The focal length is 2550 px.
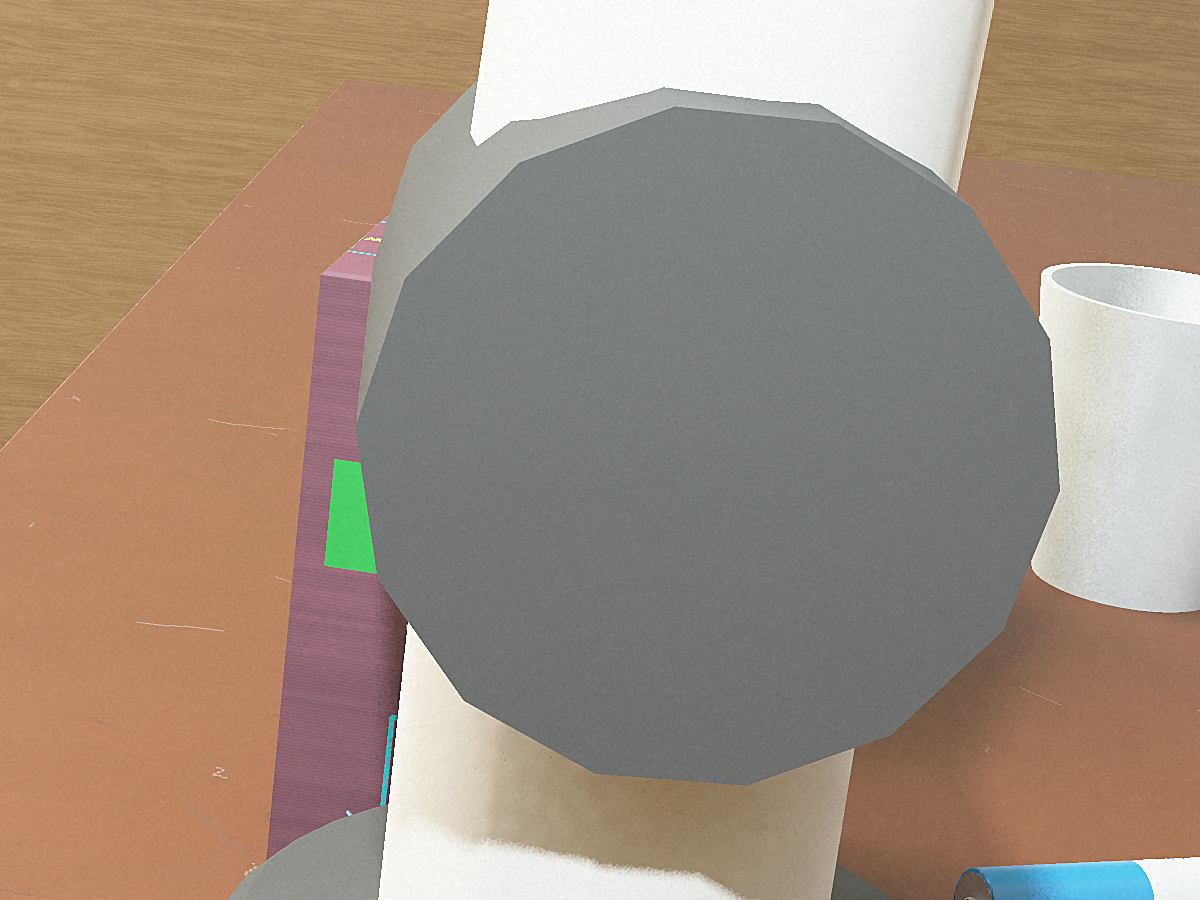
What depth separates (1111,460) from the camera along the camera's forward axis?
745mm

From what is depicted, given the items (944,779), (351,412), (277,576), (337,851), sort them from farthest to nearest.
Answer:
(277,576) → (944,779) → (351,412) → (337,851)

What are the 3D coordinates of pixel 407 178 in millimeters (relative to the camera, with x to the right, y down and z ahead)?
(-32, -45, 426)

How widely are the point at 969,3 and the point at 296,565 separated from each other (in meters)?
0.20

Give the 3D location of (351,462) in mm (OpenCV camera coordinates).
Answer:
(-48, 2, 496)

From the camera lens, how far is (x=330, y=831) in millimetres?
462

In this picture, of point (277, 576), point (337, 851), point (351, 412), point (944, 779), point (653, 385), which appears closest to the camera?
point (653, 385)

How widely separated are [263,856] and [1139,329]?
32.3 cm

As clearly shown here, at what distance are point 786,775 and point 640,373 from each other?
7.8 cm

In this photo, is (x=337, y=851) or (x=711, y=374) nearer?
(x=711, y=374)

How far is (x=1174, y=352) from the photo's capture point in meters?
0.73

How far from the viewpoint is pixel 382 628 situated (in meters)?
0.50

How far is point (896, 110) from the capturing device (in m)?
0.36

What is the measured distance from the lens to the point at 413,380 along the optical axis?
1.145ft

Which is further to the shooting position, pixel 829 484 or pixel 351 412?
pixel 351 412

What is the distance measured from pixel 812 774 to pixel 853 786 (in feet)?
0.68

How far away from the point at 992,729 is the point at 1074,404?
0.447 feet

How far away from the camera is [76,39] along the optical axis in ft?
10.78

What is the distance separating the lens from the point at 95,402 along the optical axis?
838 mm

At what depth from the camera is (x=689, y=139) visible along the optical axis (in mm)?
342

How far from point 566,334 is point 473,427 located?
0.02 metres

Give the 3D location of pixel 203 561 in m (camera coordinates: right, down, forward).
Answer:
(-0.109, 0.031, 0.700)
